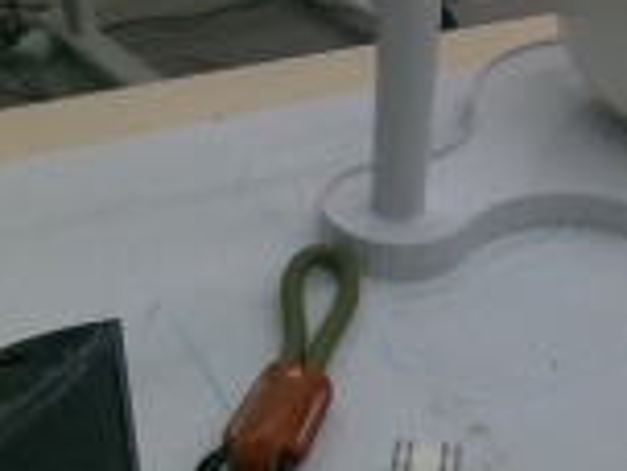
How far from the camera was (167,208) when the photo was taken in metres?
0.361

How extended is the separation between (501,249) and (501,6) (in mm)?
1796

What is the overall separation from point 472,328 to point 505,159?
0.093 m

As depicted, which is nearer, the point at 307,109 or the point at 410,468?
the point at 410,468

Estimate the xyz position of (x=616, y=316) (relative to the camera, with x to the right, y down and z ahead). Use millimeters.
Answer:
(107, 28, 304)

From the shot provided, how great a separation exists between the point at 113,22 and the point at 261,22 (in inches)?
12.62

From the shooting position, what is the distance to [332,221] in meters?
0.329

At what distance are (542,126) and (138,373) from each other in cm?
20.6

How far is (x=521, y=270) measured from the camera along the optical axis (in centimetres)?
32.6

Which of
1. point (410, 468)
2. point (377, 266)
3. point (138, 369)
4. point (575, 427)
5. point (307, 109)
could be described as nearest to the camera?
point (410, 468)

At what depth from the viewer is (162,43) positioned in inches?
80.69

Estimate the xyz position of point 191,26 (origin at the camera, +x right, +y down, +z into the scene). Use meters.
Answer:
(-0.255, -0.459, 2.120)

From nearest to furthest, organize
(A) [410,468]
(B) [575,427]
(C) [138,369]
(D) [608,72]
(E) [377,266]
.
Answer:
(A) [410,468], (B) [575,427], (C) [138,369], (E) [377,266], (D) [608,72]

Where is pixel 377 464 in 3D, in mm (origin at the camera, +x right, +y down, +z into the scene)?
(19, 66, 253)

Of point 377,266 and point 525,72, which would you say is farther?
point 525,72

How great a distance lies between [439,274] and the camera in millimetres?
324

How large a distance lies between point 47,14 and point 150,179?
69.80 inches

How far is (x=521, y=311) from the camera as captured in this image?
1.006 ft

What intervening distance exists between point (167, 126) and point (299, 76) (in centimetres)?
8.6

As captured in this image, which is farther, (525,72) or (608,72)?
(525,72)

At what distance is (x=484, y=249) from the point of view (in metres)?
0.337

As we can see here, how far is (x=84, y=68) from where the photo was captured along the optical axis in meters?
1.908

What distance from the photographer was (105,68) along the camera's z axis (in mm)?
1802
